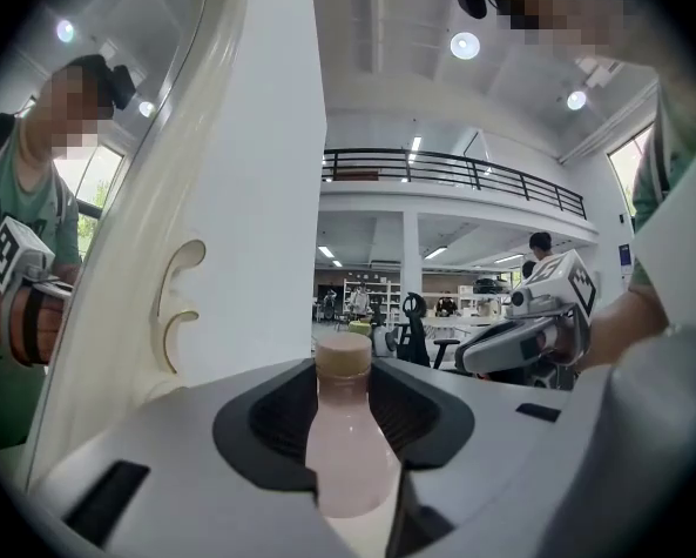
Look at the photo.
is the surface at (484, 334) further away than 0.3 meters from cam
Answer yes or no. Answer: No.
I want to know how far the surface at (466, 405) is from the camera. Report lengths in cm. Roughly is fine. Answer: Depth: 5 centimeters.
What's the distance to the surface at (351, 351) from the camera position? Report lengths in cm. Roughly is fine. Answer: That's 9 centimeters.
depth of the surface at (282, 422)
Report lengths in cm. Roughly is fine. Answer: About 7 centimeters from the camera.
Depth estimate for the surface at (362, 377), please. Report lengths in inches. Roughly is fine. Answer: 4 inches or so.
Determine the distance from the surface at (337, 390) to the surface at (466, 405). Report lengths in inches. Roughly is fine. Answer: Close to 3 inches.
